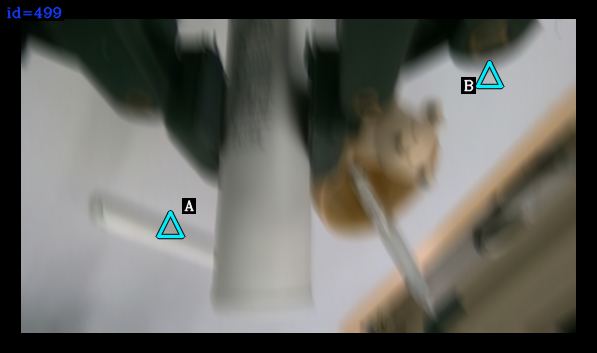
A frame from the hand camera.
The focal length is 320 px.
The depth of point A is 24.2 cm.
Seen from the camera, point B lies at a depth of 26.6 cm.
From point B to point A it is 28.5 cm.
